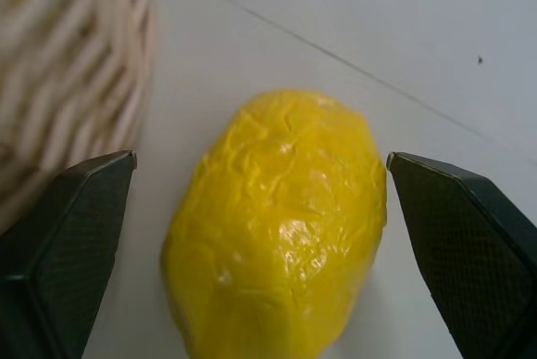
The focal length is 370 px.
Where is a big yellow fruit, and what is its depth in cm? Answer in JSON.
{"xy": [272, 240], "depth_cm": 6.8}
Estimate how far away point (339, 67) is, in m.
0.153
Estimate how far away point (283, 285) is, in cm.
6.6
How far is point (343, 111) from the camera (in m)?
0.097
